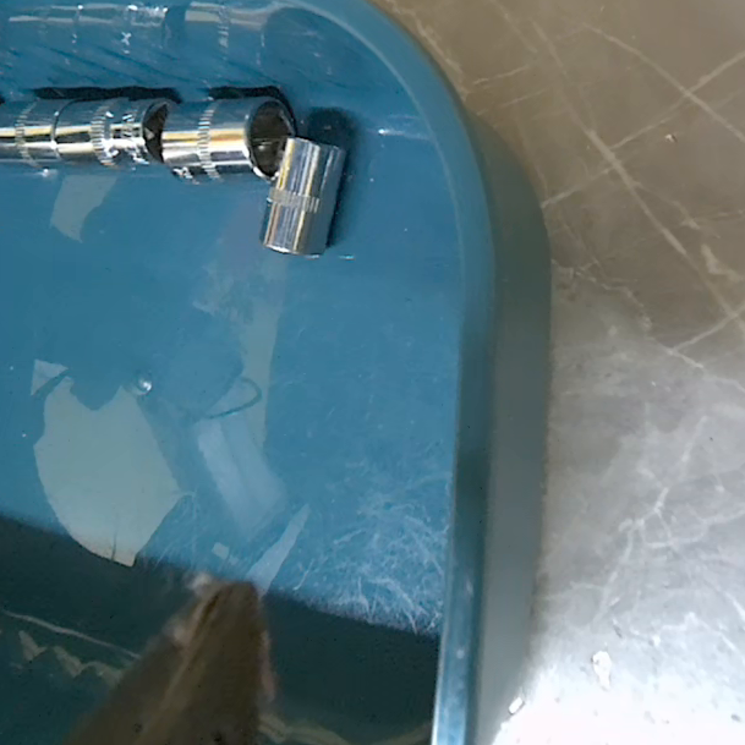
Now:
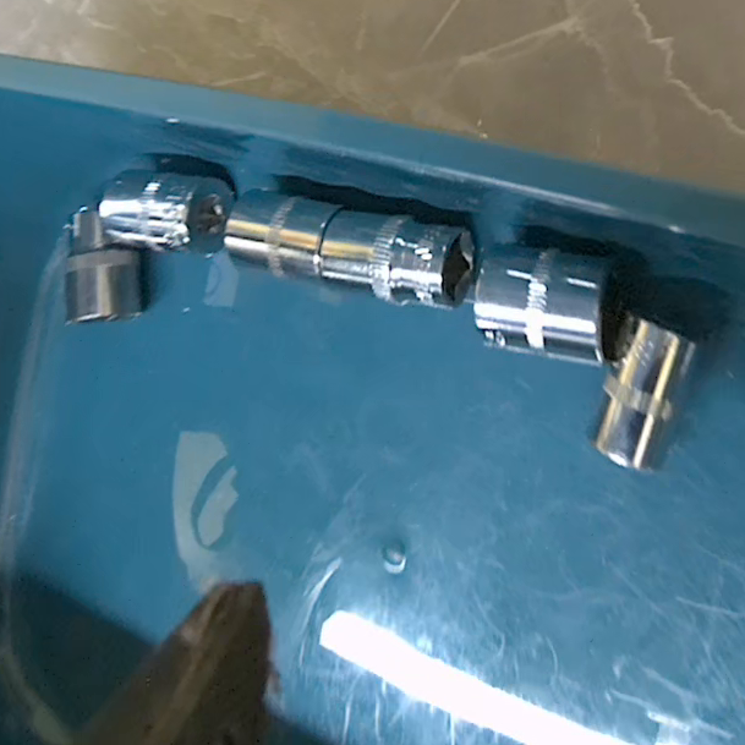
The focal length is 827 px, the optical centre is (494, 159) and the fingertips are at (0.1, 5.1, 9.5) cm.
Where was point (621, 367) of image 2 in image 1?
[278, 178]
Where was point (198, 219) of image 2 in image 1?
out of view
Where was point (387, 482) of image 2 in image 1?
[135, 323]
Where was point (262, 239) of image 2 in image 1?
[14, 137]
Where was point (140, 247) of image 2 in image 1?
out of view
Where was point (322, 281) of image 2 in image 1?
[64, 165]
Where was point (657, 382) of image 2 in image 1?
[304, 183]
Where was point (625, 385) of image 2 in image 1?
[280, 191]
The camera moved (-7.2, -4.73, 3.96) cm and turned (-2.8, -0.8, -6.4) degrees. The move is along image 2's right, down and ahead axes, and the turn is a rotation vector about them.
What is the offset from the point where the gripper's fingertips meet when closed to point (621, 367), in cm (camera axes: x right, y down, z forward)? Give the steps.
Same point in image 1: (278, 178)
Lens distortion: small
Without the rotation = (278, 178) rotated by (2.8, 0.8, 6.4) degrees = (292, 114)
Disparity in x = 292 − 621 = -329 px
Pixels from centre = 292 − 494 = -202 px
Depth = (focal length × move right − pixels from centre × move ahead) ÷ disparity = (827 × (-7.2) − (-202) × 3.96) ÷ (-329) = (-5954.4 − (-799.92)) ÷ (-329) = -5154.48 ÷ (-329) = 15.7 cm
Right of the camera ≈ 2.4 cm
Down from the camera ≈ 3.7 cm
Offset = (right, down, depth) − fingertips = (2.4, 3.7, 15.7) − (0.1, 5.1, 9.5) = (2.3, -1.4, 6.2) cm
Would the fingertips close on that exact spot? no
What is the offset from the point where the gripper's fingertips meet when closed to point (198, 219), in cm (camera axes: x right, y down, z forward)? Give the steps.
Same point in image 1: out of view, so can't triangulate
Estimated depth ≈ 18.9 cm
Right of the camera = (x − centre x) × depth ÷ focal length = (198 − 494) × 18.9 ÷ 827 = -6.8 cm
Down from the camera = (y − centre y) × depth ÷ focal length = (219 − 159) × 18.9 ÷ 827 = 1.4 cm
Offset = (right, down, depth) − fingertips = (-6.8, 1.4, 18.9) − (0.1, 5.1, 9.5) = (-6.9, -3.7, 9.4) cm
Would the fingertips close on that exact spot? no
